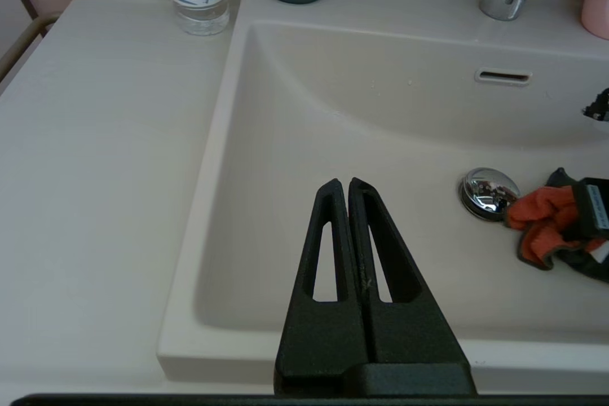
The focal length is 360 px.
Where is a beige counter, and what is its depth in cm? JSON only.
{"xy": [92, 170], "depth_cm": 32.7}
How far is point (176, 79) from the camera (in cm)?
40.0
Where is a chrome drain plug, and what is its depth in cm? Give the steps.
Location: (488, 189)
Endpoints: (462, 177), (507, 206)
Span in the image = √((507 − 462)² + (206 − 177)²) = 54 px
Physical span ≈ 6.0 cm
Depth = focal length × physical span ÷ span in the image = 360 × 6.0 ÷ 54 = 40.0 cm
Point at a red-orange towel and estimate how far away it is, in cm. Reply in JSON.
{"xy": [544, 216], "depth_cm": 38.4}
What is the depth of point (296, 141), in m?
0.412
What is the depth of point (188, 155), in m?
0.347
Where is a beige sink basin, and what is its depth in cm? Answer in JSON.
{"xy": [345, 129], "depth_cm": 45.2}
